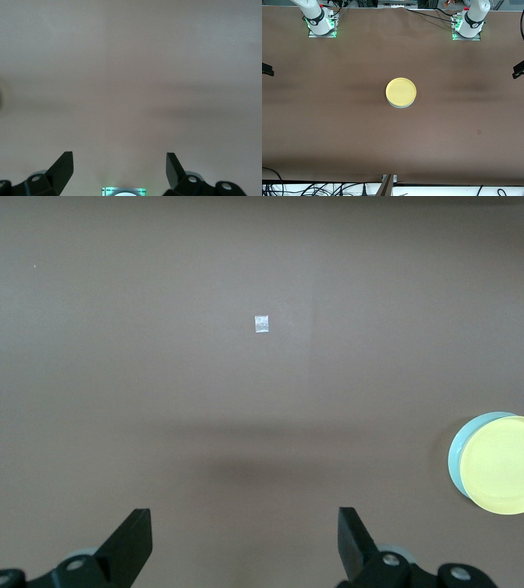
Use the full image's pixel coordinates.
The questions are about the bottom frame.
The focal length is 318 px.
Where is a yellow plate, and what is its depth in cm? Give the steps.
Position in the image: (498, 466)
Edge pixels: (492, 421), (492, 511)
Size in pixels = 511 − 421 = 90 px
Physical size ≈ 16.9 cm
Distance = focal length × physical size / size in pixels = 318 × 16.9 / 90 = 59.7 cm
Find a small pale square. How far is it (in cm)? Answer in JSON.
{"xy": [262, 324], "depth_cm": 57.7}
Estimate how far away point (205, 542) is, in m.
0.62
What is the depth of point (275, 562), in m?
0.63
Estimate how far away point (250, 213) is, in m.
0.56
